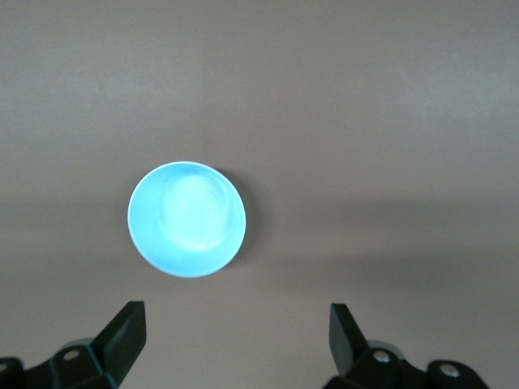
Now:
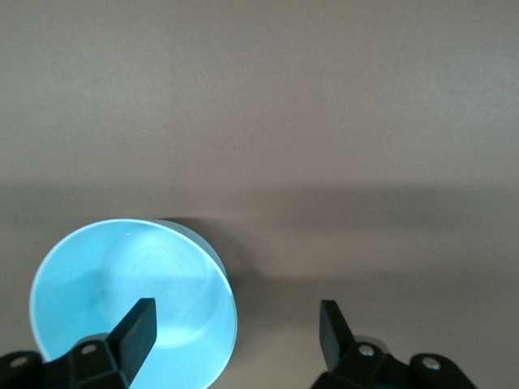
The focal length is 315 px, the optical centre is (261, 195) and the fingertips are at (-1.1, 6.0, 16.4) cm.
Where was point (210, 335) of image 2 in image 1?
[228, 240]
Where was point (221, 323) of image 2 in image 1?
[235, 234]
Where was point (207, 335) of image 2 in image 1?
[225, 242]
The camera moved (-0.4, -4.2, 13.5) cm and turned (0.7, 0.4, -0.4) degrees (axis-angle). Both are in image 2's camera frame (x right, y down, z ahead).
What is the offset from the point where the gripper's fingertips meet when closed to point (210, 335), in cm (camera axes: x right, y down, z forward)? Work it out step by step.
Same point in image 1: (228, 240)
Lens distortion: small
Without the rotation = (228, 240) rotated by (-0.7, -0.4, 0.4) degrees = (225, 244)
Parallax in y = 244 − 335 = -91 px
Pixels from centre = 244 − 195 = 49 px
Depth = (focal length × move down − pixels from centre × move ahead) / parallax = (315 × (-4.2) − 49 × 13.5) / (-91) = (-1323 − 661.5) / (-91) = -1984.5 / (-91) = 21.8 cm
Right of the camera = (x − centre x) × depth / focal length = (210 − 261) × 21.8 / 315 = -3.5 cm
Down from the camera = (y − centre y) × depth / focal length = (335 − 195) × 21.8 / 315 = 9.7 cm
From the fingertips = (right, down, depth) − fingertips = (-3.5, 9.7, 21.8) − (-1.1, 6.0, 16.4) = (-2.4, 3.7, 5.4) cm
Would the fingertips close on that exact spot? no
